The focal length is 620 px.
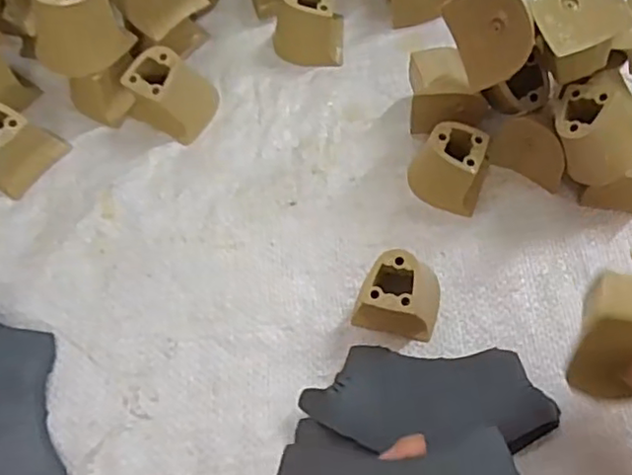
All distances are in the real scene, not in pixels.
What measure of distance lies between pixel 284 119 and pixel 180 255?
10.5cm

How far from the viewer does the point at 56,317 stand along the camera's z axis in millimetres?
369

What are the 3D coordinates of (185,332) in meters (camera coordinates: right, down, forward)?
(-0.066, 0.053, 0.354)

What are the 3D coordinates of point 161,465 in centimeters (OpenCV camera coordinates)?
(-7.3, 11.4, 32.0)

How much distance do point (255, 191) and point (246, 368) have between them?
0.108m

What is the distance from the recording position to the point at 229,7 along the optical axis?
459 mm

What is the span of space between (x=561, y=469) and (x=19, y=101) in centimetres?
38.2

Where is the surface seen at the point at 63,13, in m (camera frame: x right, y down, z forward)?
(-0.128, -0.116, 0.386)

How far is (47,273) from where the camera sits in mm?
384

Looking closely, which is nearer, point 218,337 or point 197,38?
point 218,337

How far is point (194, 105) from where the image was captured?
0.410 meters

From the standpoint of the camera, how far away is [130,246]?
0.383 m

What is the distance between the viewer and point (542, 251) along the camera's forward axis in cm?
34.0

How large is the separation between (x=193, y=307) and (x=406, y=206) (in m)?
0.132

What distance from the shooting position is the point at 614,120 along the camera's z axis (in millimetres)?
300

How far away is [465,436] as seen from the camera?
0.219 m

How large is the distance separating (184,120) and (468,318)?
0.208 m

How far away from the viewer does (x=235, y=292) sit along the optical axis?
0.360 m
